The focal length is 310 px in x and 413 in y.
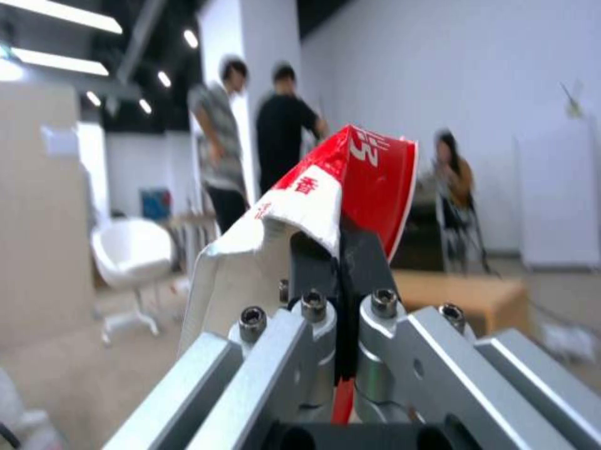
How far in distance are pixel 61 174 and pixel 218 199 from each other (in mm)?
1955

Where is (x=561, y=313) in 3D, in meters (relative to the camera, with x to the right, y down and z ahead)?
(1.611, 0.402, 1.882)

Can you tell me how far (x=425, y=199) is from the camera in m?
2.601

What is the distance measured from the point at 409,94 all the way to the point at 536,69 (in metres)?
1.403

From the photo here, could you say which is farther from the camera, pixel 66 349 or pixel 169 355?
pixel 66 349

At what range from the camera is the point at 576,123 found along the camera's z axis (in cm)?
262.0

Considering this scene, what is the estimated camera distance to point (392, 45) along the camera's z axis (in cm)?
425.7

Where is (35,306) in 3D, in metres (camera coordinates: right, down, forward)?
(-2.501, 0.561, 2.847)

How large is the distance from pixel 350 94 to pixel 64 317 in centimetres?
428.4

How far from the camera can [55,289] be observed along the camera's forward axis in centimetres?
297.7

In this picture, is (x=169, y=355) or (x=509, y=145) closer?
(x=169, y=355)

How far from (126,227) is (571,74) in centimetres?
433.0

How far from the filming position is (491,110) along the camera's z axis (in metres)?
3.452

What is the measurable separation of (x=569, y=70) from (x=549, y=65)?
0.549 ft

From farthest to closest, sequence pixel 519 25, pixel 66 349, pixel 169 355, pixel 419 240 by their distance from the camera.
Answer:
pixel 519 25, pixel 66 349, pixel 169 355, pixel 419 240

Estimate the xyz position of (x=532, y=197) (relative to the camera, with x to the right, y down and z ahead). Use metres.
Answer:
(2.177, -0.208, 2.858)

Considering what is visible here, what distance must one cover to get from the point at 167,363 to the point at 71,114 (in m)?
2.649

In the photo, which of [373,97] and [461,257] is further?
[373,97]

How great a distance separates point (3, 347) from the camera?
266.9 cm

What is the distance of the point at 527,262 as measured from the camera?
2.919 meters

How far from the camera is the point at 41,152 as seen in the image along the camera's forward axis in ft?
10.006

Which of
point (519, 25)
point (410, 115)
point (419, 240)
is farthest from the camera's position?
point (410, 115)

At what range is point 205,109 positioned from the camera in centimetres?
238.5
